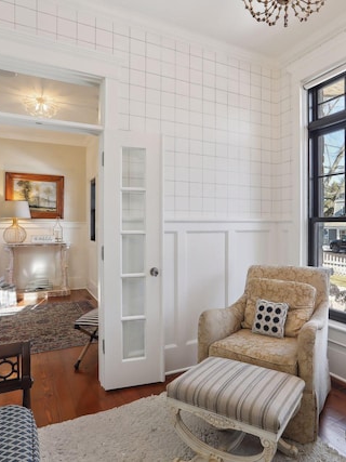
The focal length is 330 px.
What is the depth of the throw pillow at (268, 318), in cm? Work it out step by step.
Edge pixels: (273, 301), (267, 335)
Real size ≈ 24.9 cm
Size in the image = √((273 - 267)² + (335 - 301)²) = 35 px
Depth = focal length × real size / size in the image = 330 × 24.9 / 35 = 234.8 cm
